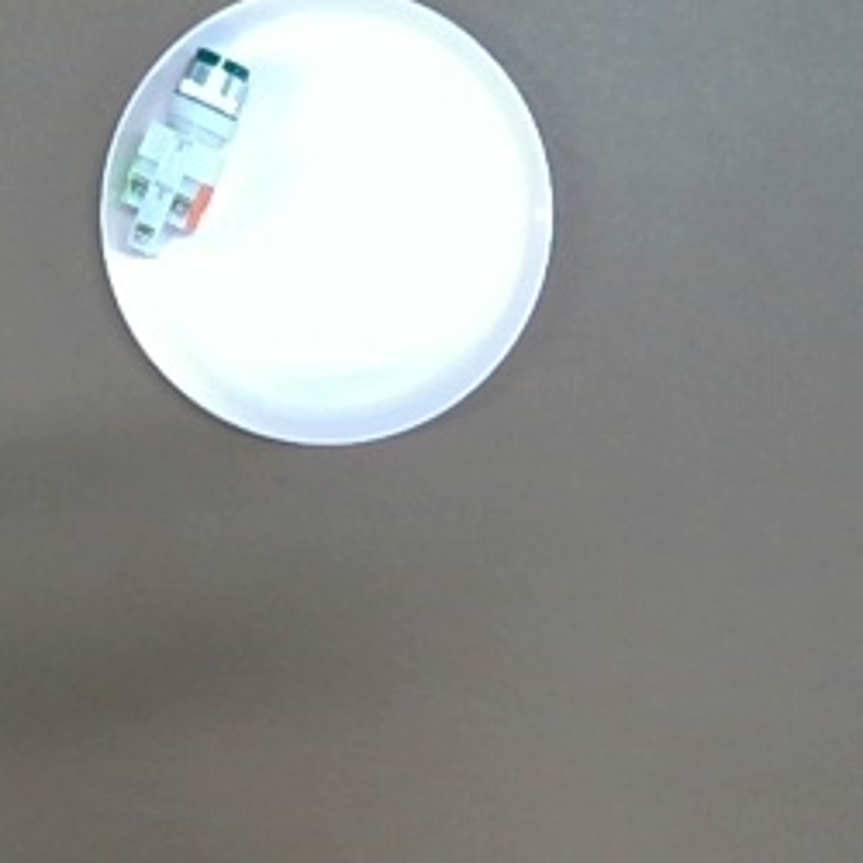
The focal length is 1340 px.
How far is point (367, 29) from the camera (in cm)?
54.5
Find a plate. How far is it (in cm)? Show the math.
Pixel: (360, 281)
Edge pixels: (101, 214), (550, 214)
Apparent span = 550 - 101 = 449 px
True span ~ 18.4 cm
Distance = focal length * true span / apparent span = 1340 * 18.4 / 449 = 54.9 cm
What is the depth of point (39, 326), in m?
0.573
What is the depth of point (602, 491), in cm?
58.2
